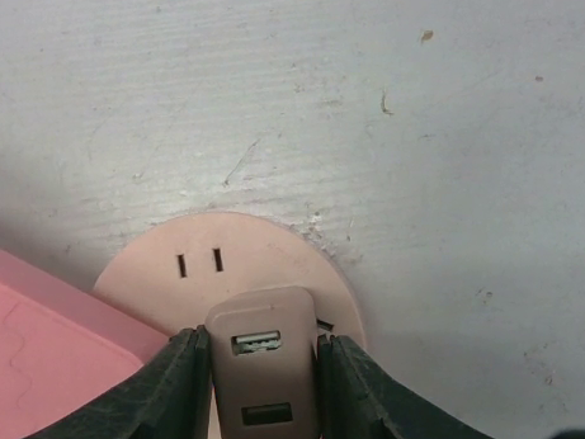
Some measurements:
Tell me whether the jaws would still fall short of the round socket at 262,244 once pushed 10 centimeters along their axis. (yes/no)
Answer: No
how much distance between gripper fingers and the plug at 262,377
Answer: 1.4 centimeters
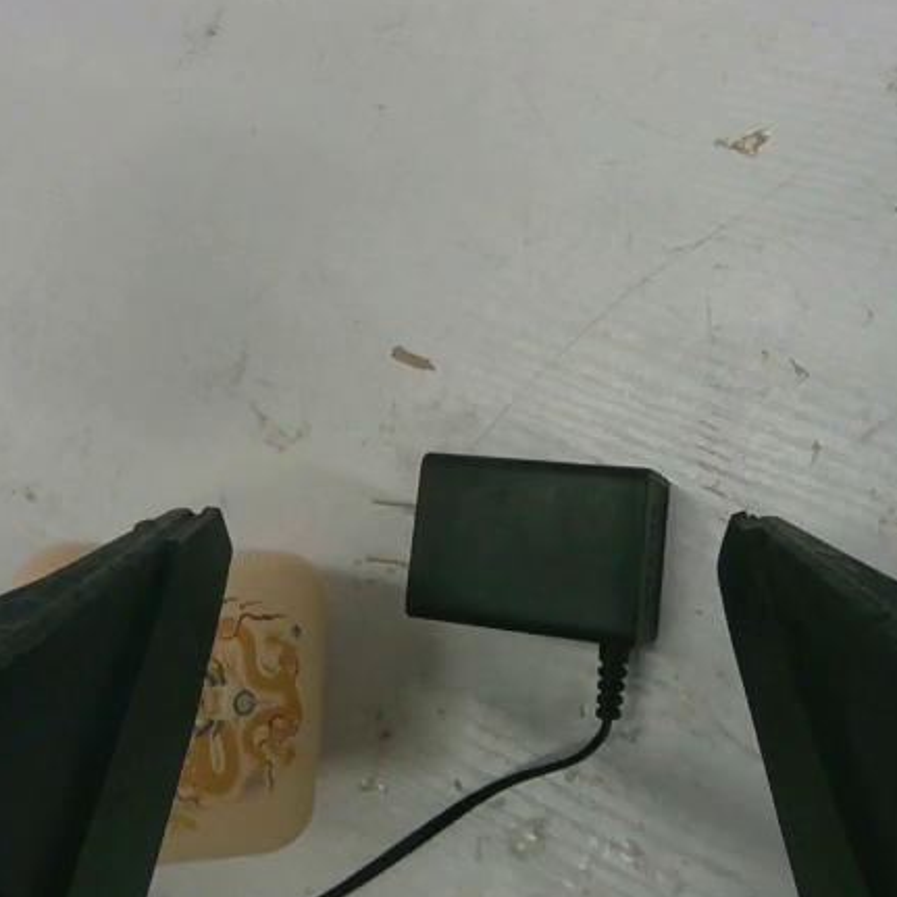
how much distance between gripper fingers and the beige cube socket at 240,702
Answer: 5.8 centimeters
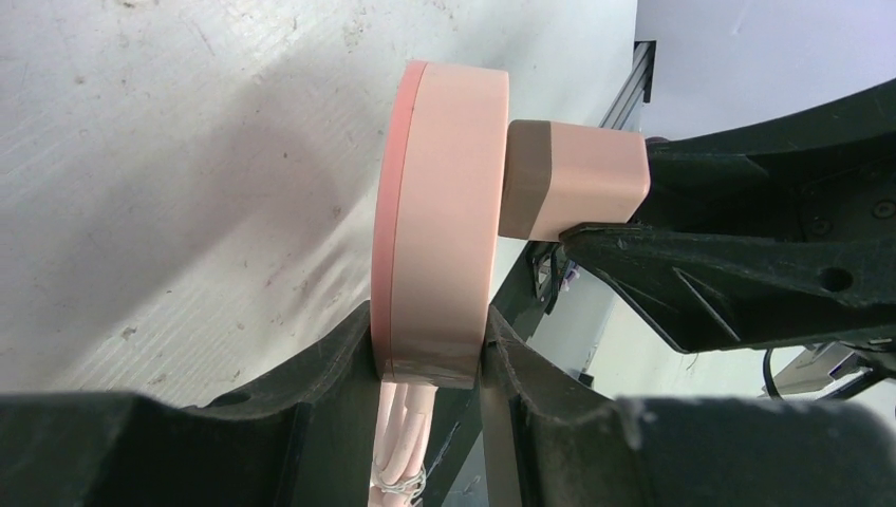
how much distance between gripper fingers and the round pink socket at 444,190
Answer: 5.8 centimeters
